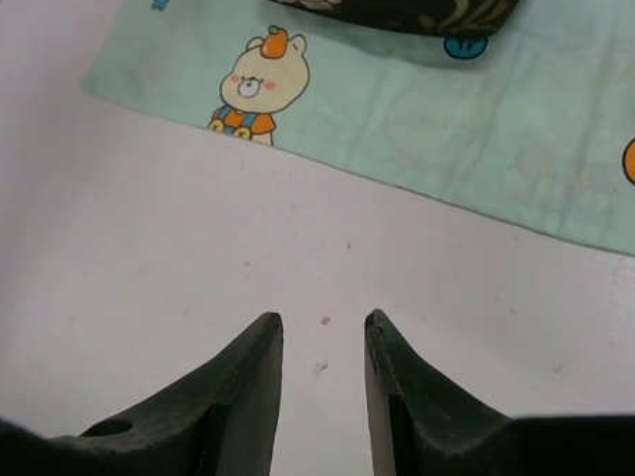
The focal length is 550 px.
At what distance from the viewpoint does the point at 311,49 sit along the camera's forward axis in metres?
0.383

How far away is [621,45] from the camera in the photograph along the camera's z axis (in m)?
0.282

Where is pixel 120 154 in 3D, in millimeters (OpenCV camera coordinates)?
(-158, -67, 451)

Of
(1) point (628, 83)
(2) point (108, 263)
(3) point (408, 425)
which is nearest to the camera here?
(3) point (408, 425)

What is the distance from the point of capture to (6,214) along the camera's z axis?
50.5 cm

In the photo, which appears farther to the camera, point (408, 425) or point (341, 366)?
point (341, 366)

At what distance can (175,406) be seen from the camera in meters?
0.085

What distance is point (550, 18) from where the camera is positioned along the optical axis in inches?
11.99

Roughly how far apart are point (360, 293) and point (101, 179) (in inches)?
10.06

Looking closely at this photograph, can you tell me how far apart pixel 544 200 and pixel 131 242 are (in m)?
0.292

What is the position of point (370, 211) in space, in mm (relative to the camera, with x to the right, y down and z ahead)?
(32, -16, 329)

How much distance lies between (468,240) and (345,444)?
12.9 cm

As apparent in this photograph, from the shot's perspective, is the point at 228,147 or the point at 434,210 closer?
the point at 434,210

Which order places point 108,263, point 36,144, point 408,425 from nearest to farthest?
1. point 408,425
2. point 108,263
3. point 36,144

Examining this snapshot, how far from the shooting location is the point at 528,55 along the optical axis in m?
0.306

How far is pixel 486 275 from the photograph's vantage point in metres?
0.285

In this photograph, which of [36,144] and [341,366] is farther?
[36,144]

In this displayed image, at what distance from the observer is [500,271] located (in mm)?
283

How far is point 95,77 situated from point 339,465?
39.0cm

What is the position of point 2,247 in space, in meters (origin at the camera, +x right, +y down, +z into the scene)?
(-0.278, 0.009, 0.495)

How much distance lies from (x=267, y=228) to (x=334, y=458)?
0.486 ft

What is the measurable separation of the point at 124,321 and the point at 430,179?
0.240 meters

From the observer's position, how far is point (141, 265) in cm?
40.7
